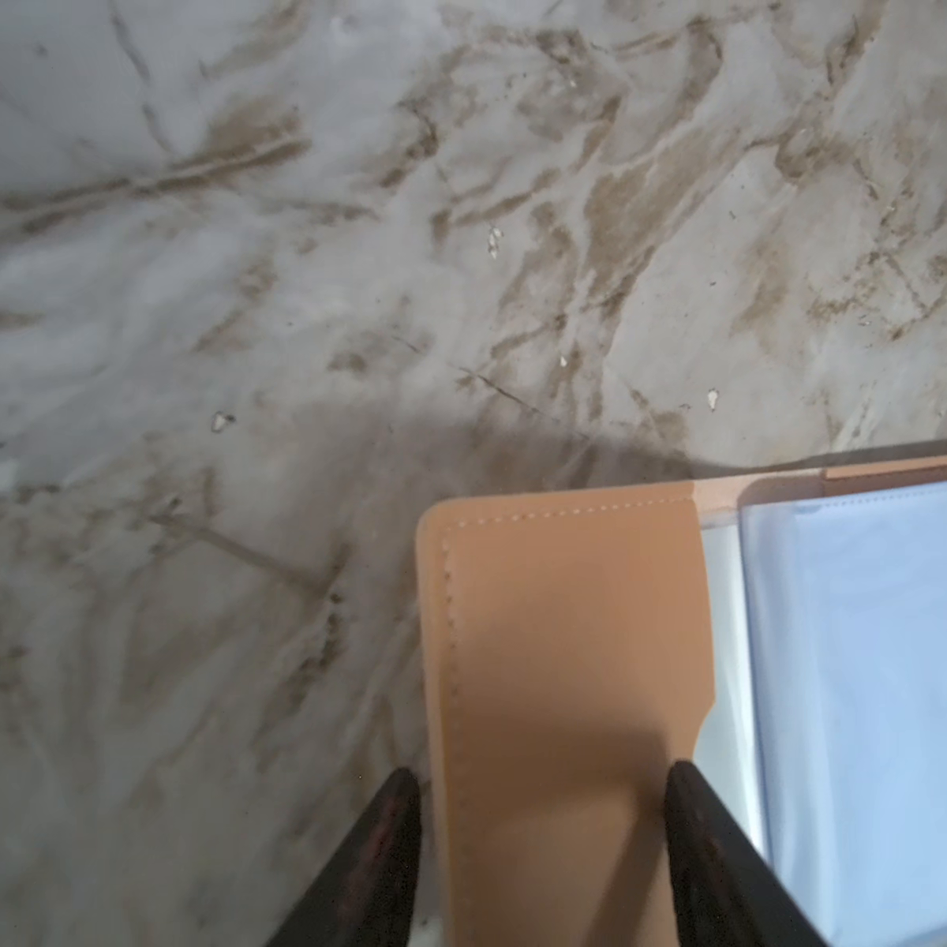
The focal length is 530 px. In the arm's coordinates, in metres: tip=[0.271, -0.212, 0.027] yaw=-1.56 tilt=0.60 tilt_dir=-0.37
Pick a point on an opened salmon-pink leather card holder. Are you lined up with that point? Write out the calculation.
Opened salmon-pink leather card holder: pixel (574, 615)
Where the gripper would land if lowered vertically: (542, 791)
Gap right in the picture ≈ 0.006 m
Gap up in the picture ≈ 0.029 m
Picture right, in the arm's axes = (cos(yaw), sin(yaw)) = (cos(-1.56), sin(-1.56)) = (0.011, -1.000)
Picture up, in the arm's axes = (-sin(yaw), cos(yaw)) = (1.000, 0.011)
Move = gap right × picture right + gap up × picture up = 0.006 × (0.011, -1.000) + 0.029 × (1.000, 0.011) = (0.029, -0.006) m
Goal = tip + move = (0.271, -0.212) + (0.029, -0.006) = (0.300, -0.218) m
Distance to move = √(0.029² + (-0.006)²) = 0.030 m
Lined up (within 0.02 m)? 0.030 ≥ 0.02, so no
